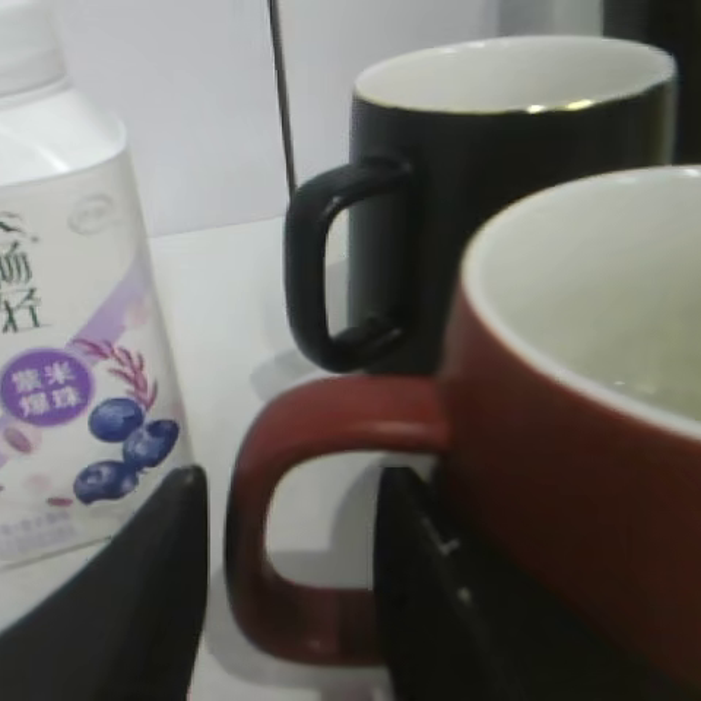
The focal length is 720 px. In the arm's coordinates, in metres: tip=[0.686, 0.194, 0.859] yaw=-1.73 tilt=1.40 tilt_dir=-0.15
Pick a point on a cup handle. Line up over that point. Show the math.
Cup handle: at (357, 412)
Going straight down, the gripper lands at: (307, 681)
Error right in the picture ≈ 0.011 m
Error up in the picture ≈ -0.006 m (measured in the arm's xy plane; from this camera angle, the point appears above the landing spot)
Picture right, in the arm's axes = (cos(yaw), sin(yaw)) = (cos(-1.73), sin(-1.73)) = (-0.159, -0.987)
Picture up, in the arm's axes = (-sin(yaw), cos(yaw)) = (0.987, -0.159)
Move = error right × picture right + error up × picture up = 0.011 × (-0.159, -0.987) + (-0.006) × (0.987, -0.159) = (-0.008, -0.010) m
Target = tip + move = (0.686, 0.194) + (-0.008, -0.010) = (0.678, 0.184) m
Distance to move = √((-0.008)² + (-0.010)²) = 0.013 m
Already lined up (within 0.02 m)? 0.013 < 0.02, so yes
